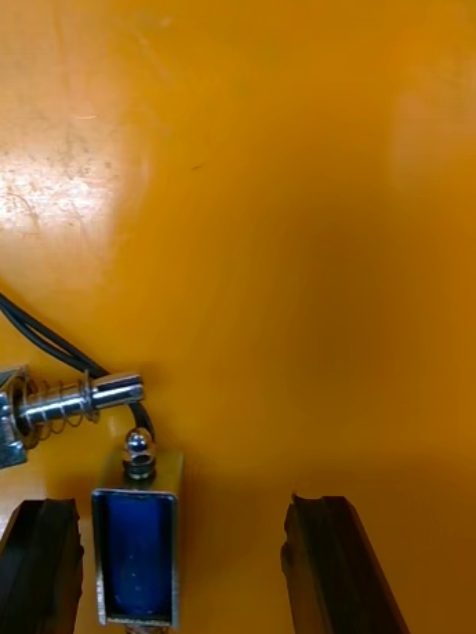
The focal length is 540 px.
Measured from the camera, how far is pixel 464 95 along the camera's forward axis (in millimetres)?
109

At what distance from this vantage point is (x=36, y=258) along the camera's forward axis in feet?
0.332

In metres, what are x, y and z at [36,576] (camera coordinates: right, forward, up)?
(-0.030, 0.083, -0.039)

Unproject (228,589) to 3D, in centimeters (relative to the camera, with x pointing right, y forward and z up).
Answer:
(-0.2, 12.5, -5.9)

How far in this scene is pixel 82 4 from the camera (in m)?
0.092

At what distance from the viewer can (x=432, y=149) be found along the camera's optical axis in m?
0.110

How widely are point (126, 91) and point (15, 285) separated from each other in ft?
0.141

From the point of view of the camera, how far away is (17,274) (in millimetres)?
101

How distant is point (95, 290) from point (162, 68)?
0.146 feet

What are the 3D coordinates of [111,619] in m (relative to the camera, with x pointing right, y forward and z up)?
(-0.024, 0.106, -0.057)

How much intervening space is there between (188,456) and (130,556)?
0.022 m

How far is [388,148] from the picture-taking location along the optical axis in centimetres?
10.8

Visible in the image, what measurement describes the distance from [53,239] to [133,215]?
16 mm

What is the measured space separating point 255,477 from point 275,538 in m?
0.015

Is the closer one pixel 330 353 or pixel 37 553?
pixel 37 553

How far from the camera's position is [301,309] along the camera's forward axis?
0.113m

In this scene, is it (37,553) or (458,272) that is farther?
(458,272)

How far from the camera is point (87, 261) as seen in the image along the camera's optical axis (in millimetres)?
103

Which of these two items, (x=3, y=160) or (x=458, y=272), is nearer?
(x=3, y=160)

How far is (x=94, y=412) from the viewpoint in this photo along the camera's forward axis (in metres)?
0.101

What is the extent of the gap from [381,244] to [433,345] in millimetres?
25
